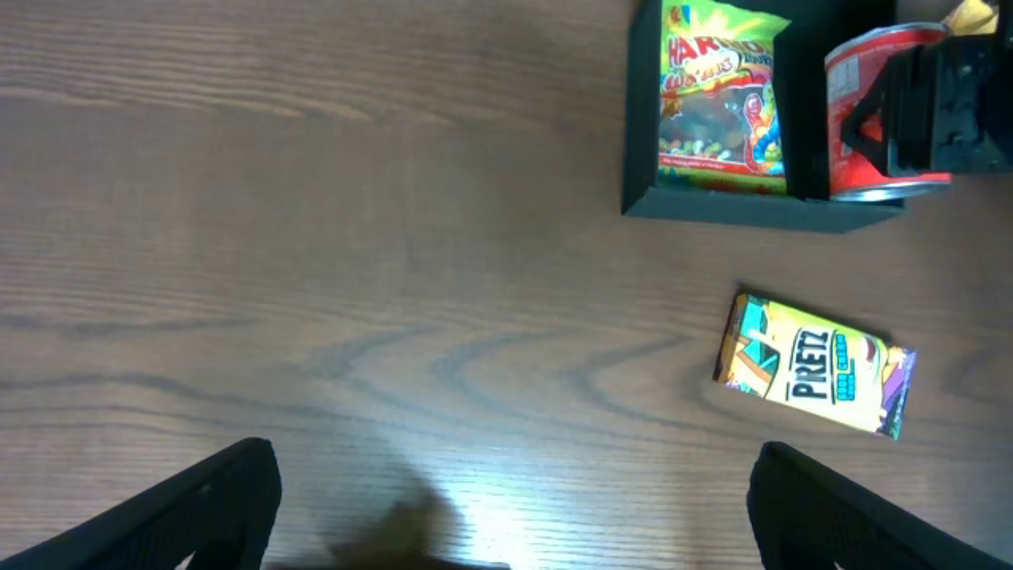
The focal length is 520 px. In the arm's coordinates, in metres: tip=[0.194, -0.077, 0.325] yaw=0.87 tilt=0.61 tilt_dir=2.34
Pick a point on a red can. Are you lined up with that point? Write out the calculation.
Red can: pixel (857, 62)
Spot straight below the gripper: (481, 386)
Offset right in the image ≈ 0.246 m
Offset up in the image ≈ 0.219 m
Image right, in the arm's axes = (cos(yaw), sin(yaw)) = (cos(0.87), sin(0.87)) = (0.645, 0.764)
Image up, in the arm's axes = (-sin(yaw), cos(yaw)) = (-0.764, 0.645)
Move = offset right * image right + offset up * image up = 0.246 * (0.645, 0.764) + 0.219 * (-0.764, 0.645) = (-0.009, 0.329) m
Target = tip + move = (0.194, -0.077) + (-0.009, 0.329) = (0.185, 0.252) m
Length of the move = sqrt((-0.009)^2 + 0.329^2) = 0.329 m
Lined up (within 0.02 m)? 0.329 >= 0.02, so no
